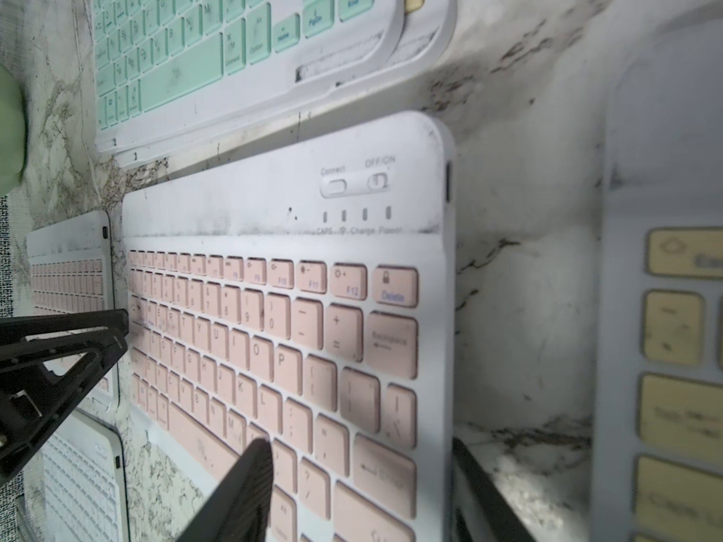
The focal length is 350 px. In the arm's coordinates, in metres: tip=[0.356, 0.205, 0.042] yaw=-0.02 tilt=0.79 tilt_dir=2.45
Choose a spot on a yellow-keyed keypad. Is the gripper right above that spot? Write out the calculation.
Yellow-keyed keypad: at (690, 414)
Going straight down, the gripper lands at: (377, 450)
Gap right in the picture ≈ 0.068 m
Gap up in the picture ≈ 0.021 m
Picture right, in the arm's axes = (cos(yaw), sin(yaw)) = (cos(-0.02), sin(-0.02)) = (1.000, -0.020)
Picture up, in the arm's axes = (-sin(yaw), cos(yaw)) = (0.020, 1.000)
Move = gap right · picture right + gap up · picture up = 0.068 · (1.000, -0.020) + 0.021 · (0.020, 1.000) = (0.068, 0.020) m
New position = tip + move = (0.356, 0.205) + (0.068, 0.020) = (0.424, 0.225) m
Length of the move = √(0.068² + 0.020²) = 0.071 m
Lined up (within 0.02 m)? 0.071 ≥ 0.02, so no
